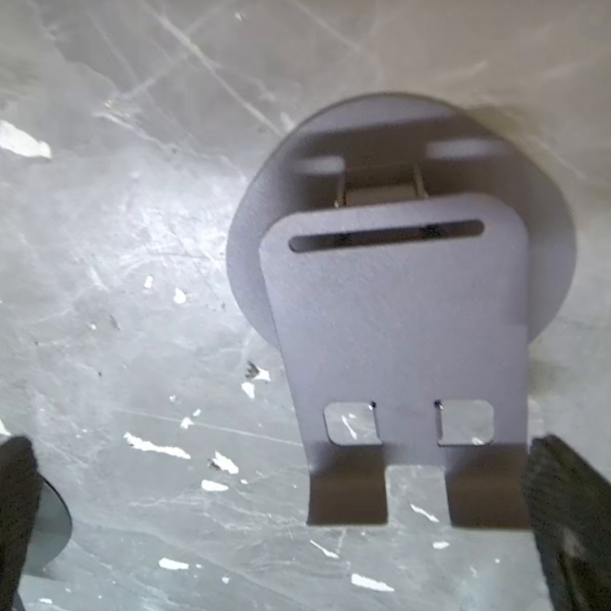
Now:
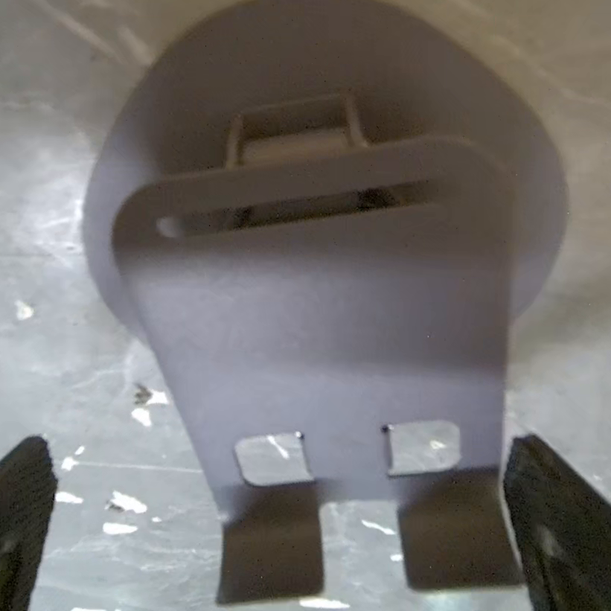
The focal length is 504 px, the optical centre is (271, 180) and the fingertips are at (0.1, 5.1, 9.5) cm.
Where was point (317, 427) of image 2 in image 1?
[386, 398]
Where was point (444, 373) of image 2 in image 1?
[482, 362]
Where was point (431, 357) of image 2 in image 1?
[472, 349]
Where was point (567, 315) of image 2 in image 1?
[583, 340]
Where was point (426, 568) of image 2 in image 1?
[460, 517]
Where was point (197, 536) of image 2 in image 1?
[274, 501]
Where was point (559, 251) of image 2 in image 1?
[574, 288]
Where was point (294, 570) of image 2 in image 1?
[361, 505]
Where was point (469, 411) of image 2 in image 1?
[501, 394]
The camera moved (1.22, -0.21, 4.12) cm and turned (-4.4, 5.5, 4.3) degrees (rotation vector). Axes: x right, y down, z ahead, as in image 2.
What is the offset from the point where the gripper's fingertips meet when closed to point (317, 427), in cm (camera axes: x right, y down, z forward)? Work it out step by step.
Match in image 1: (386, 398)
Lens distortion: small
With the camera's turn undone = (386, 398) rotated by (4.4, -5.5, -4.3) degrees = (347, 343)
Parallax in y = 343 − 427 = -84 px
Pixels from centre = 343 − 180 = 163 px
Depth = (focal length × move down − pixels from centre × move ahead) ÷ parallax = (504 × (-0.21) − 163 × 4.12) ÷ (-84) = (-105.84 − 671.56) ÷ (-84) = -777.4 ÷ (-84) = 9.3 cm
Right of the camera ≈ 0.8 cm
Down from the camera ≈ 4.2 cm
Offset = (right, down, depth) − fingertips = (0.8, 4.2, 9.3) − (0.1, 5.1, 9.5) = (0.7, -0.9, -0.2) cm
Between the fingers? yes
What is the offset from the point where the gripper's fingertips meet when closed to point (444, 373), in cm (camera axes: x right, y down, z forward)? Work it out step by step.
Match in image 1: (482, 362)
Lens distortion: small
With the camera's turn undone = (482, 362) rotated by (4.4, -5.5, -4.3) degrees = (434, 300)
Parallax in y = 300 − 373 = -73 px
Pixels from centre = 300 − 180 = 120 px
Depth = (focal length × move down − pixels from centre × move ahead) ÷ parallax = (504 × (-0.21) − 120 × 4.12) ÷ (-73) = (-105.84 − 494.4) ÷ (-73) = -600.24 ÷ (-73) = 8.2 cm
Right of the camera ≈ 2.8 cm
Down from the camera ≈ 2.9 cm
Offset = (right, down, depth) − fingertips = (2.8, 2.9, 8.2) − (0.1, 5.1, 9.5) = (2.7, -2.2, -1.3) cm
Between the fingers? no
